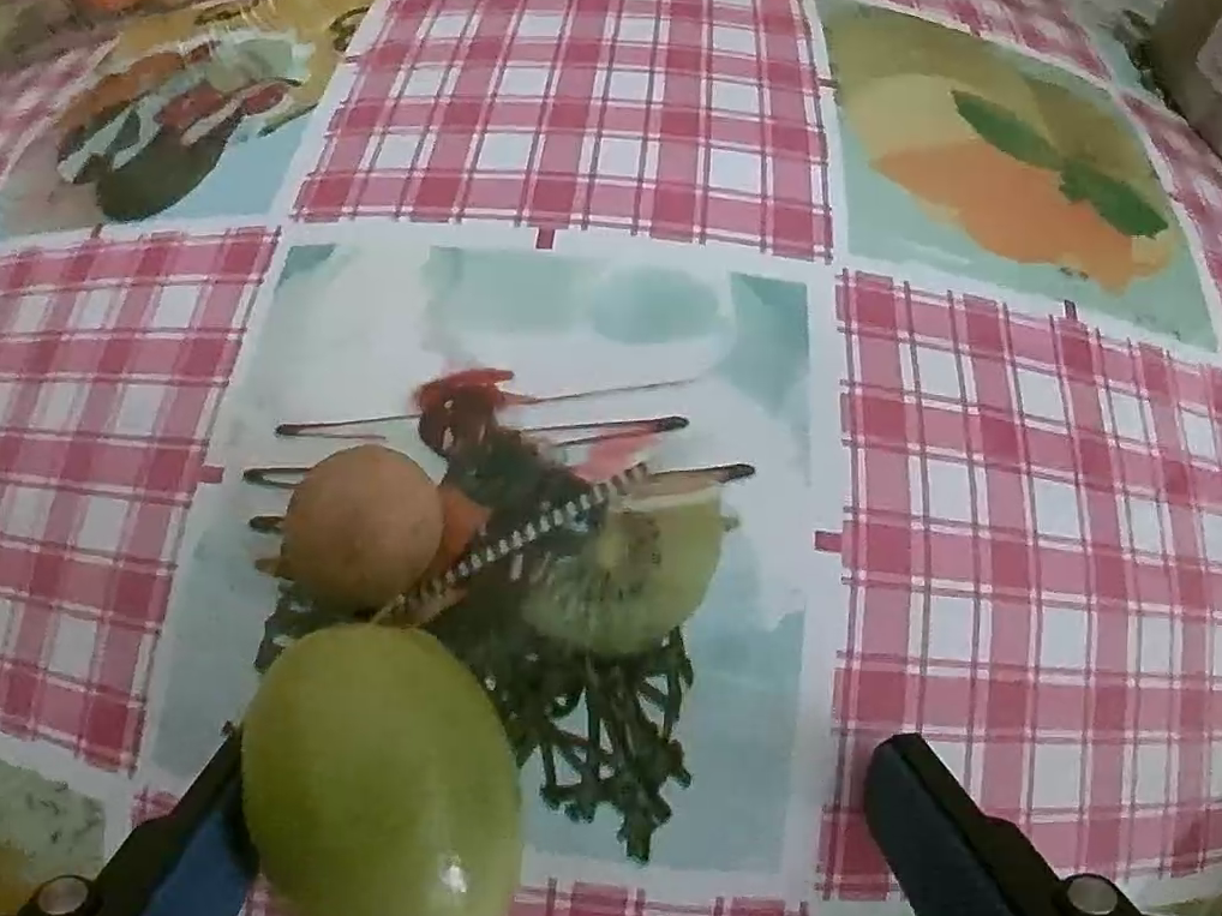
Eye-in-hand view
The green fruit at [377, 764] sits 8 cm from the camera.
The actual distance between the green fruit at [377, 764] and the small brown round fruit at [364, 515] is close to 4 cm.
